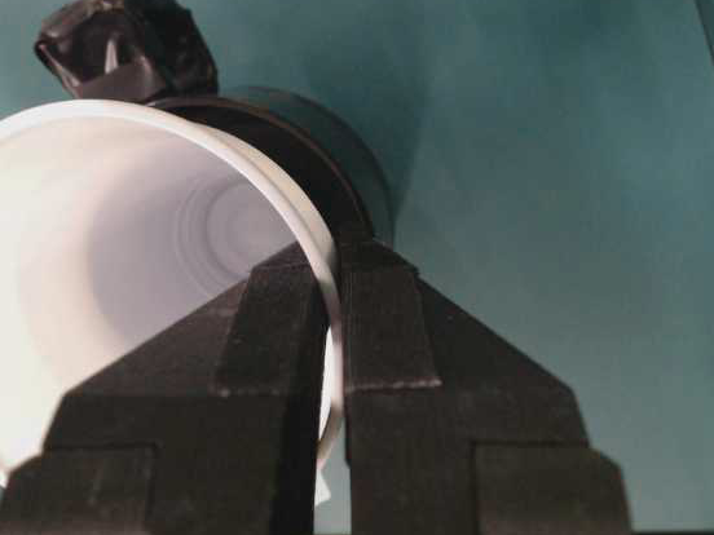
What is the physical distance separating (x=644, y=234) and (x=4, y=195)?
0.538ft

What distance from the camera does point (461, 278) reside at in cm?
24.3

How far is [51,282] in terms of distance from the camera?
0.177 m

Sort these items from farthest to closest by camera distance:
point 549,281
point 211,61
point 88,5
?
point 549,281, point 211,61, point 88,5

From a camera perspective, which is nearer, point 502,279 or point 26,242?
point 26,242

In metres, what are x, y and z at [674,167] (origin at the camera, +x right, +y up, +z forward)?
(0.086, 0.027, 0.228)

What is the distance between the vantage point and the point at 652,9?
0.721ft

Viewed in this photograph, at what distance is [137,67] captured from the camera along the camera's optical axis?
17.4 cm

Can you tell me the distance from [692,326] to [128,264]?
15.6cm

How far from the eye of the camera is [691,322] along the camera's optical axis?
23.7 cm

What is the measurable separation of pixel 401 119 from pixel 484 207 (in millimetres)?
34

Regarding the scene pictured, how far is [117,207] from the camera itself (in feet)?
0.592

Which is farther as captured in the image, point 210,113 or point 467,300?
point 467,300

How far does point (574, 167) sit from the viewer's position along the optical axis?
231 mm

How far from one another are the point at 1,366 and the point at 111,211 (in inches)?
1.53

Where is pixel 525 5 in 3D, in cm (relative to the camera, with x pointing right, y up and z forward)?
(4.5, 6.9, 22.3)

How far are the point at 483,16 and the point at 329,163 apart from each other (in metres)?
0.073

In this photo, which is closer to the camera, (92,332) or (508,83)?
(92,332)

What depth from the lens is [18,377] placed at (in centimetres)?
17.1

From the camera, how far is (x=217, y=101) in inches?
6.93

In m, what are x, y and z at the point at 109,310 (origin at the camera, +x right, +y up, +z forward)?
(-0.054, -0.009, 0.184)

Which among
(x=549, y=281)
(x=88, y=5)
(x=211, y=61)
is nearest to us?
(x=88, y=5)

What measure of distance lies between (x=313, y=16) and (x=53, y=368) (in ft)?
0.385
